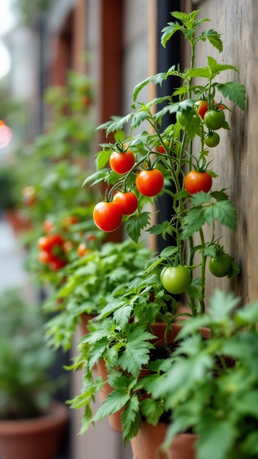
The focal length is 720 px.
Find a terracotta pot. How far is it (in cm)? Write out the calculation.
Position in the image: (105, 393)
Edges: (98, 360), (120, 433)
Span in pixels = √((120 - 98)² + (433 - 360)²) = 76 px
Physical span ≈ 11.4 cm
Distance = focal length × physical span / span in pixels = 720 × 11.4 / 76 = 108.0 cm
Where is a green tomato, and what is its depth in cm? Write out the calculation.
Position in the image: (175, 279)
Edges: (160, 278), (191, 280)
Span in pixels = √((191 - 160)² + (280 - 278)²) = 31 px
Physical span ≈ 4.0 cm
Distance = focal length × physical span / span in pixels = 720 × 4.0 / 31 = 92.9 cm
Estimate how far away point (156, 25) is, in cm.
132.6
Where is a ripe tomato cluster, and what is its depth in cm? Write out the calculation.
Position in the image: (125, 197)
Edges: (102, 230), (165, 140)
Span in pixels = √((165 - 102)² + (230 - 140)²) = 110 px
Physical span ≈ 15.0 cm
Distance = focal length × physical span / span in pixels = 720 × 15.0 / 110 = 98.2 cm
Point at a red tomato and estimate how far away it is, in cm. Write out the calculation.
Position in the image: (108, 216)
Edges: (107, 202), (108, 232)
Span in pixels = √((108 - 107)² + (232 - 202)²) = 30 px
Physical span ≈ 4.0 cm
Distance = focal length × physical span / span in pixels = 720 × 4.0 / 30 = 96.0 cm
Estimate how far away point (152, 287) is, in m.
1.006
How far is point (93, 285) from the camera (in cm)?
127.5
